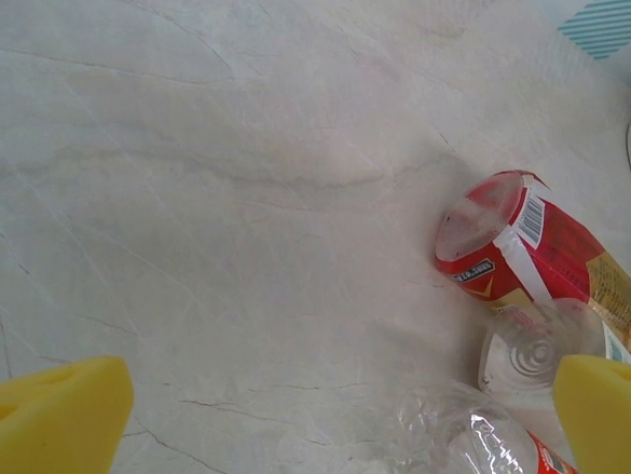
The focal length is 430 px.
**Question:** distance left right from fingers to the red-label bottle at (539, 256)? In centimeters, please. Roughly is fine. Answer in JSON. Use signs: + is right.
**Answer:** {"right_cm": 10}

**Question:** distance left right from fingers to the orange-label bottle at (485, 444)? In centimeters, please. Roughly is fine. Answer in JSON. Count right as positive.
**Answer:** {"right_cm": 6}

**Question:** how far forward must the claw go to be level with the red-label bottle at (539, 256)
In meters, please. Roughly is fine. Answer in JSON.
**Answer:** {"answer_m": 0.12}

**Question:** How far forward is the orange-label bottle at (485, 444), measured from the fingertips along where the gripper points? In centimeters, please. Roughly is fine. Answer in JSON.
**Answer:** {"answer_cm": 5}

